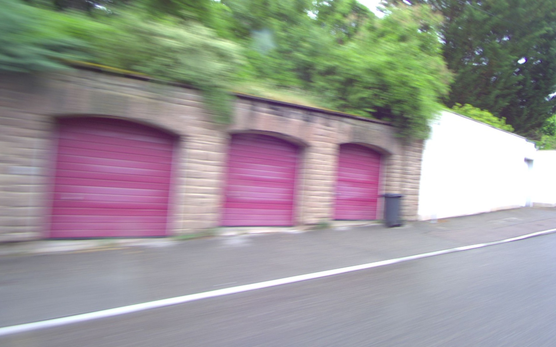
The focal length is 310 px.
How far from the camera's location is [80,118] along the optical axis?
5.81 metres

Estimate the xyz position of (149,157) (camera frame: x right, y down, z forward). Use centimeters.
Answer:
(-263, -32, 638)

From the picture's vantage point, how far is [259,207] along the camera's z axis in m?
7.63

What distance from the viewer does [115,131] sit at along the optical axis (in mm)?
6071

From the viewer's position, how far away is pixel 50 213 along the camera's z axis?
5.63 metres

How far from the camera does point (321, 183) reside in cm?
802

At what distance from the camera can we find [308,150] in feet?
25.6

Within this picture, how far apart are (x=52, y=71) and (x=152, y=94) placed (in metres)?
1.55

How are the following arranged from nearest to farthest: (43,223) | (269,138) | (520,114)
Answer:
1. (43,223)
2. (269,138)
3. (520,114)

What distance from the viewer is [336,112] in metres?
8.13

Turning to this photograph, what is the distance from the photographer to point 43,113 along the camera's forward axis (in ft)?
18.0

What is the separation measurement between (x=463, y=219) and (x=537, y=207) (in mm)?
6636

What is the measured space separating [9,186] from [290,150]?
5.54 m

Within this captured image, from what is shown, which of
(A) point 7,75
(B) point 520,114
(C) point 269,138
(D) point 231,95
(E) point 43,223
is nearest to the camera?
(A) point 7,75

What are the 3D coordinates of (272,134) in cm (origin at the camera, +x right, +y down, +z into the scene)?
(-14, -94, 772)

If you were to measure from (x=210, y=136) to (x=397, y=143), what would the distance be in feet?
19.3

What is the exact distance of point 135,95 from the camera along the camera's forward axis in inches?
230

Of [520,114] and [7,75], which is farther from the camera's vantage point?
[520,114]

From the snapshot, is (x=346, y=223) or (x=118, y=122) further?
(x=346, y=223)

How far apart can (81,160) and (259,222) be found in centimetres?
396

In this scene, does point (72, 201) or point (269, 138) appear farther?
point (269, 138)

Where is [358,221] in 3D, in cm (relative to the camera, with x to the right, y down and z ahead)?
(232, 132, 863)

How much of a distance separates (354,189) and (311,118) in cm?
270
